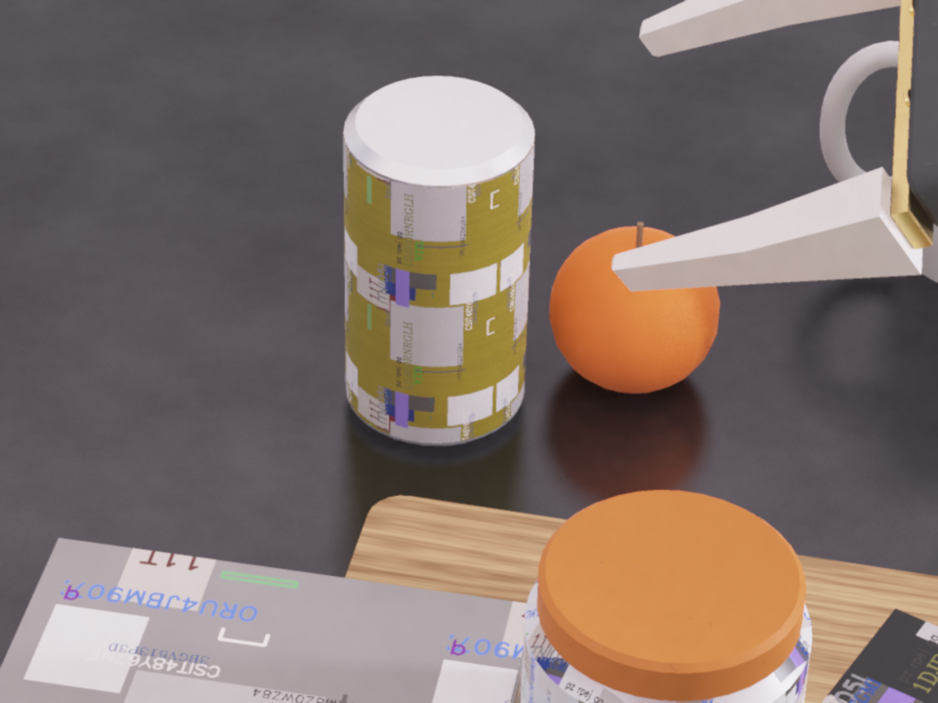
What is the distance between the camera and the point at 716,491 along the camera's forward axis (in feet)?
3.295

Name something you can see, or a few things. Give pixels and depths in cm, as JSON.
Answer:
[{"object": "can", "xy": [437, 259], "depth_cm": 96.4}]

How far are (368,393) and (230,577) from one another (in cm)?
11.2

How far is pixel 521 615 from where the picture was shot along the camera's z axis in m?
0.918

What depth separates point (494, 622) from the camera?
0.915m

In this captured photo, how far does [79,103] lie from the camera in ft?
3.920

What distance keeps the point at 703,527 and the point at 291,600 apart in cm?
16.0

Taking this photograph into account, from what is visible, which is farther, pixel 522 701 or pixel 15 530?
pixel 15 530

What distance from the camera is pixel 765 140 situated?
1.183 m

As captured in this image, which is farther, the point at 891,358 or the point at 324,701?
the point at 891,358

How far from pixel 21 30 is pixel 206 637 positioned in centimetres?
42.2

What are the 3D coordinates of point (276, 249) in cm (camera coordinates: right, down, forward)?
(-7.7, -4.1, 111.4)

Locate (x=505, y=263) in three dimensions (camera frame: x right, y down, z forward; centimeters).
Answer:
(1.3, -3.1, 97.7)

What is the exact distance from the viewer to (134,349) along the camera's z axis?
41.83 inches

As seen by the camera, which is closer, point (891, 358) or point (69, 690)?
point (69, 690)

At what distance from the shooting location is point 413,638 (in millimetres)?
908

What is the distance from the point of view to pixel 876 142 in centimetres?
118.3

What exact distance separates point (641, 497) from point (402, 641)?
0.112 metres
